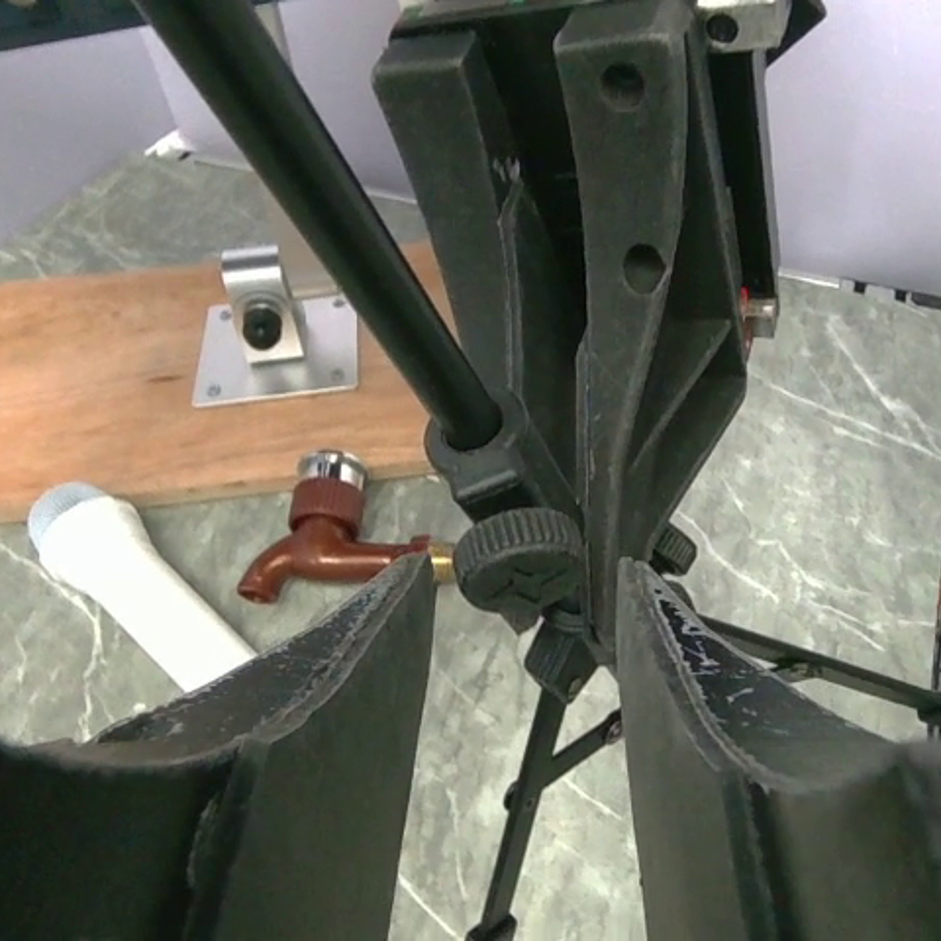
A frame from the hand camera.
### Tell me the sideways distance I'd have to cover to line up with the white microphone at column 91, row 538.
left: 22.2 centimetres

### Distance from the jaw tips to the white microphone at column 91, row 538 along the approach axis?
approximately 15.1 centimetres

